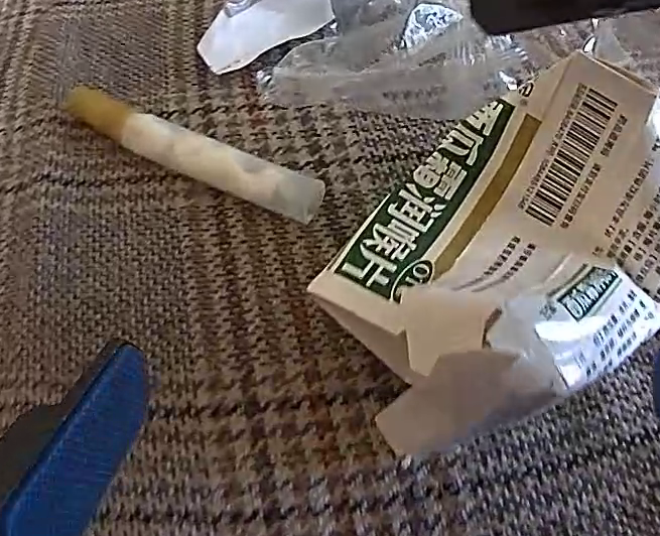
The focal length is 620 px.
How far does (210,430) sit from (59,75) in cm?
15.3

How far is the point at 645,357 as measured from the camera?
156 millimetres

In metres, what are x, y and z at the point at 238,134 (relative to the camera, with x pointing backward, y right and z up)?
(-0.202, -0.031, 0.044)

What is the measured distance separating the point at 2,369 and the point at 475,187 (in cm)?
14.1

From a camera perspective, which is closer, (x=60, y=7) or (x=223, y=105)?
(x=223, y=105)

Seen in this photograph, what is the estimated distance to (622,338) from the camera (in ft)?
0.423

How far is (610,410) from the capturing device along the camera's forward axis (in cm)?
14.9

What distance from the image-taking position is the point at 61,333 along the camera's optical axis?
6.52 inches

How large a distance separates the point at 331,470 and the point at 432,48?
143 millimetres

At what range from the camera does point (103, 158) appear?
20.0cm

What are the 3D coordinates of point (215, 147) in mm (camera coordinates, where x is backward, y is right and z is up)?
(-186, -36, 36)

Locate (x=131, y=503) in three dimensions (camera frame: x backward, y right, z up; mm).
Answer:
(-142, -50, -59)

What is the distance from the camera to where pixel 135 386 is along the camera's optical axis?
0.367 ft

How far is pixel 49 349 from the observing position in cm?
16.3

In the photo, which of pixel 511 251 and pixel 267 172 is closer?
pixel 511 251

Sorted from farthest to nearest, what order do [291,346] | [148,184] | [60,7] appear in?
[60,7]
[148,184]
[291,346]

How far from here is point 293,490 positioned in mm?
144

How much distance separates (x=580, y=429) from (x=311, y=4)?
0.547 ft

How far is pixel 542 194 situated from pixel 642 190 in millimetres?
26

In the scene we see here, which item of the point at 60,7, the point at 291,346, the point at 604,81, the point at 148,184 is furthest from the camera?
the point at 60,7

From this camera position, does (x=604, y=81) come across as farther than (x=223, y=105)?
No

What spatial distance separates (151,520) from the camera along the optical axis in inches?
5.51

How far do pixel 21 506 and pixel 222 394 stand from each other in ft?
0.277
